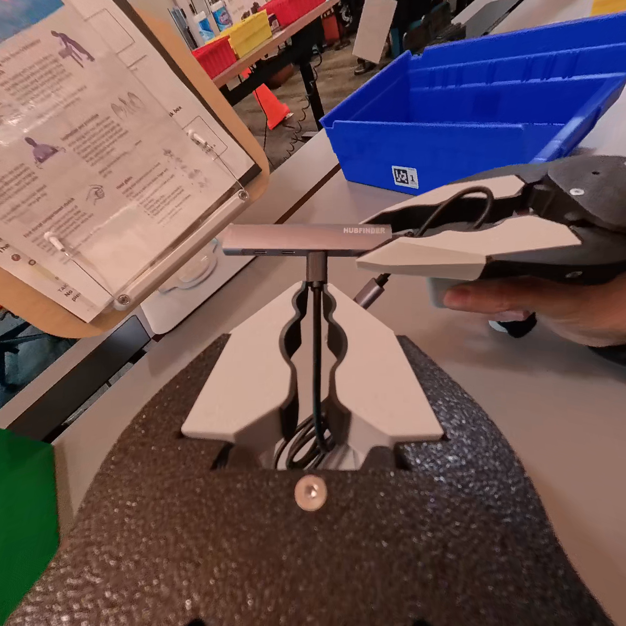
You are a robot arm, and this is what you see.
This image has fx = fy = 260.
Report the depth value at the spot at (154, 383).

35.4 centimeters

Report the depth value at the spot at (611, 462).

16.9 centimeters

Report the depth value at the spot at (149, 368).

37.3 centimeters

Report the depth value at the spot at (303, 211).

46.3 centimeters

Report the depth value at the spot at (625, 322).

14.2 centimeters

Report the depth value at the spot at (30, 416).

40.6 centimeters

